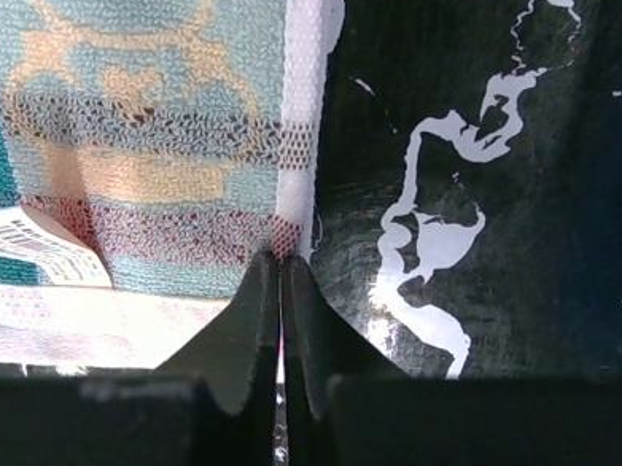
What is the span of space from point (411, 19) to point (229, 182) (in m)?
0.050

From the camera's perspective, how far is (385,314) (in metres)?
0.164

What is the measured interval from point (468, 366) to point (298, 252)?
6.1 cm

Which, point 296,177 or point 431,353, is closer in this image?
point 296,177

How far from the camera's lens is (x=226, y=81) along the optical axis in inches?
4.73

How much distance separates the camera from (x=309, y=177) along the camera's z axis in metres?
0.133

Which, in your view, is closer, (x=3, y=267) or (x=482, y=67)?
(x=482, y=67)

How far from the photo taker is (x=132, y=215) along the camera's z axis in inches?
5.57

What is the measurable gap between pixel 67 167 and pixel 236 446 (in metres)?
0.102

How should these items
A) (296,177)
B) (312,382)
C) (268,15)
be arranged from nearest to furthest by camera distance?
(312,382) → (268,15) → (296,177)

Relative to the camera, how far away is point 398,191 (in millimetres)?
141

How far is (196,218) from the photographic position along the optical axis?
0.141m

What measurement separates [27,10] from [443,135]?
0.284 ft

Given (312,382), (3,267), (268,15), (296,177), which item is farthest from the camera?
(3,267)

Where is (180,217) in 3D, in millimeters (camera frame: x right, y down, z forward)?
(-30, -4, 141)

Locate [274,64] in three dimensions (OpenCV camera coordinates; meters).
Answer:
(-0.007, -0.032, 0.117)

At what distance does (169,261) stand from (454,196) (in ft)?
0.224

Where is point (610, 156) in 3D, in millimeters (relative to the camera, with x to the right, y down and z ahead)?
(63, -16, 132)

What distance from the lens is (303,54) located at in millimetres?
116

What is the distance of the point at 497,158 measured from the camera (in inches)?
5.29

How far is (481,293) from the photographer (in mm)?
157

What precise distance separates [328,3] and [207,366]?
67 millimetres

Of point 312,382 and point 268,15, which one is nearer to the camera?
point 312,382
